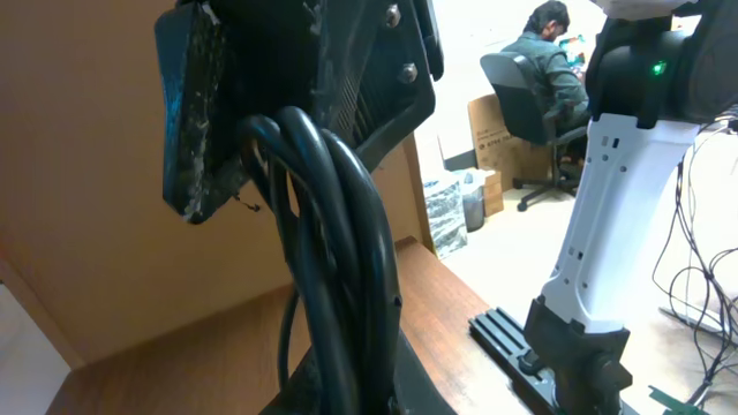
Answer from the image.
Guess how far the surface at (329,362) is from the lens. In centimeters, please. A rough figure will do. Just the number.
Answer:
6
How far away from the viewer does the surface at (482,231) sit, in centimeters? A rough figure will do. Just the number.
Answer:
240
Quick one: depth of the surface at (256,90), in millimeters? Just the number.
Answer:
153
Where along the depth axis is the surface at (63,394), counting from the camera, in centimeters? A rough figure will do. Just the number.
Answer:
72
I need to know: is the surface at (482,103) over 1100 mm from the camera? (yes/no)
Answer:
Yes.
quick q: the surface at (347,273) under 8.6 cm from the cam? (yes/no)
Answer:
Yes.
